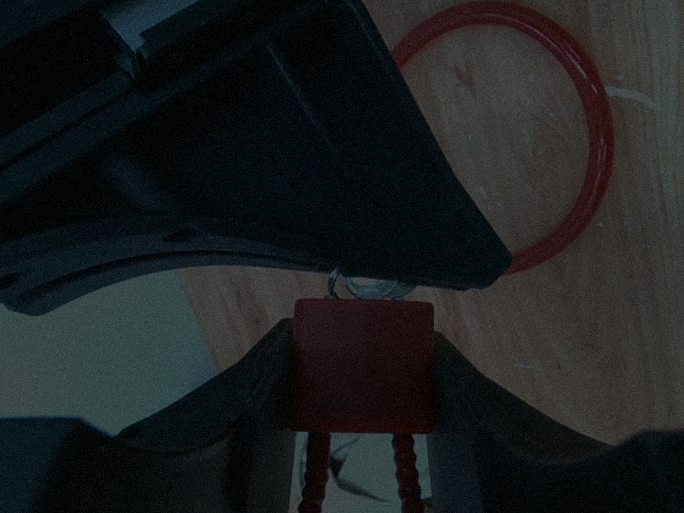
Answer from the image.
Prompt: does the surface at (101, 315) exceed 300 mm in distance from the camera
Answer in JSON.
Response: {"estimate": true}

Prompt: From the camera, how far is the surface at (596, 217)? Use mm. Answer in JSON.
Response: {"estimate_mm": 300}

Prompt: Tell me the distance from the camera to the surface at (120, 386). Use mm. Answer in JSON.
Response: {"estimate_mm": 656}

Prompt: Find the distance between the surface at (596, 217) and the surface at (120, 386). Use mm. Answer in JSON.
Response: {"estimate_mm": 589}

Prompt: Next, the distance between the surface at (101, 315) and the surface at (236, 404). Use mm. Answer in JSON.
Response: {"estimate_mm": 633}

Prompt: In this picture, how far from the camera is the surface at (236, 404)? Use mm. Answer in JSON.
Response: {"estimate_mm": 86}

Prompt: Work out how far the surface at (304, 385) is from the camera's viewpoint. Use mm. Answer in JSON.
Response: {"estimate_mm": 116}

